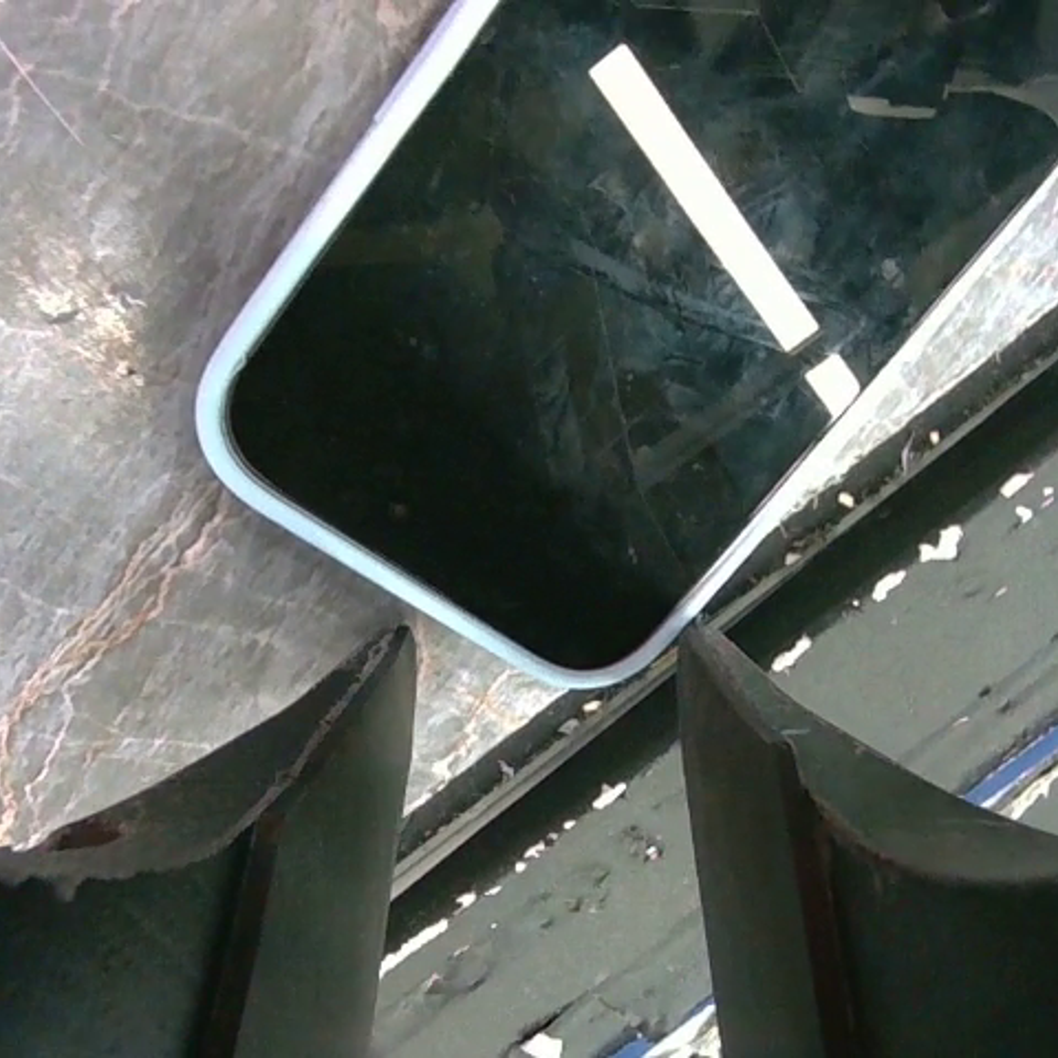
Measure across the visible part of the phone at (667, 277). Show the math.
Physical size ≈ 7.4 cm
Endpoints: (407, 75), (838, 411)
Size in the image = √((838 − 407)² + (411 − 75)²) = 546 px
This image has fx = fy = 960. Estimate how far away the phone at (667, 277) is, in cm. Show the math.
Distance = focal length × physical size ÷ size in the image = 960 × 7.4 ÷ 546 = 13.0 cm
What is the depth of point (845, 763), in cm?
9.1
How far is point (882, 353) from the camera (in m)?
0.14
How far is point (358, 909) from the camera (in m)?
0.10
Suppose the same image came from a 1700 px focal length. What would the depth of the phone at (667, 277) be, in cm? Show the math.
Distance = focal length × physical size ÷ size in the image = 1700 × 7.4 ÷ 546 = 23.0 cm
